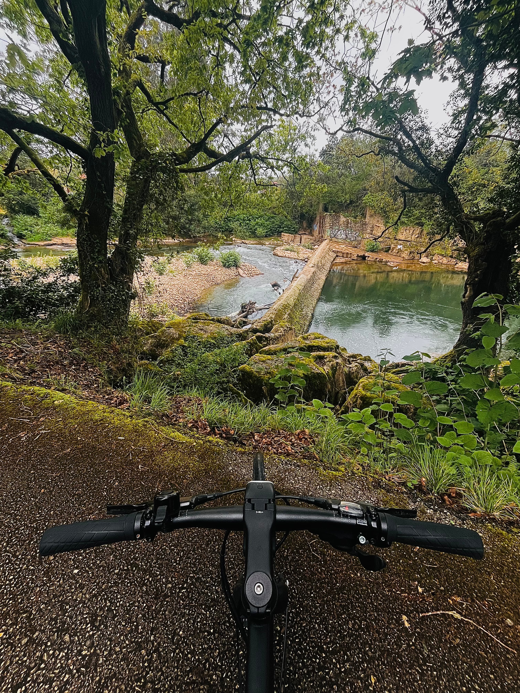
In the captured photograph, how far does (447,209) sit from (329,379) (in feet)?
13.3

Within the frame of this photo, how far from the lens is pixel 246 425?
220cm

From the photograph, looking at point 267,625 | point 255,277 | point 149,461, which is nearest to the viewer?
point 267,625

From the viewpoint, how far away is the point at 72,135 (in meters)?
3.82

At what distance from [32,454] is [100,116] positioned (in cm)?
492

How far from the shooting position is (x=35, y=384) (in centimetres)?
236

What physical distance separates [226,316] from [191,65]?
6.92 m

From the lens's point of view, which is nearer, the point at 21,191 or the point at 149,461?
the point at 149,461

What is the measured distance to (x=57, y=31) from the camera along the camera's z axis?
11.7ft

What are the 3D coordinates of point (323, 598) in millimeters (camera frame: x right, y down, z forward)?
(214, 857, 852)

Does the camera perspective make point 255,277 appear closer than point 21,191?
No

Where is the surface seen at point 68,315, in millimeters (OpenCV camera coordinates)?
(-3469, -569, 4547)

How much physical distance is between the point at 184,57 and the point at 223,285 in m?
10.2

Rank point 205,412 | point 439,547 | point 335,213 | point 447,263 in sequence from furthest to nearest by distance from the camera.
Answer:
1. point 335,213
2. point 447,263
3. point 205,412
4. point 439,547

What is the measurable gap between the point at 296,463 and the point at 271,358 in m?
2.39

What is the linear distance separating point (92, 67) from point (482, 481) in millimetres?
6395

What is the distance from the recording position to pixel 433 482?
1.55 m

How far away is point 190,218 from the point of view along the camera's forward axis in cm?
608

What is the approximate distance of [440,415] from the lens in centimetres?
264

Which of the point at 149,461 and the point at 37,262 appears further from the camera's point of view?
the point at 37,262

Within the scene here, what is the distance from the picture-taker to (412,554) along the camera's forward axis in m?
1.01

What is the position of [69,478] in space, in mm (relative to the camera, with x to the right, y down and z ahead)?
(-1000, 694, 1318)

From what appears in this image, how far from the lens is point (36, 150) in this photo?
14.7ft
